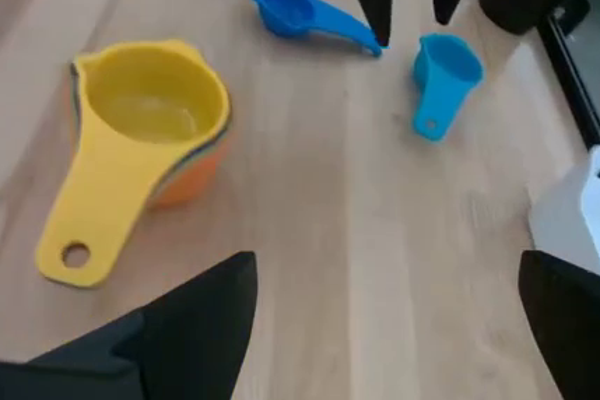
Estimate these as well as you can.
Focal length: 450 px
> How far ahead of the fingertips is the yellow cup at column 150, row 91, measured along the gripper's pointing direction? Answer in a sentence.
It's 163 mm.
> Quick sanity check: is the handle at column 119, row 167 closer than 250 mm to the end effector tips?
Yes
> Should you shift left or right to be lined up with the light blue cup at column 448, row 70? Tell me briefly.
Easy: right.
> How much should the claw move across and up or down to aim at the yellow cup at column 150, row 91? Reply in plain English.
121 mm to the left and 19 mm up to line up with the yellow cup at column 150, row 91.
> Estimate how much forward motion is left before the fingertips come level with the light blue cup at column 448, row 70. Tell me briefly.
About 334 mm, forward only.
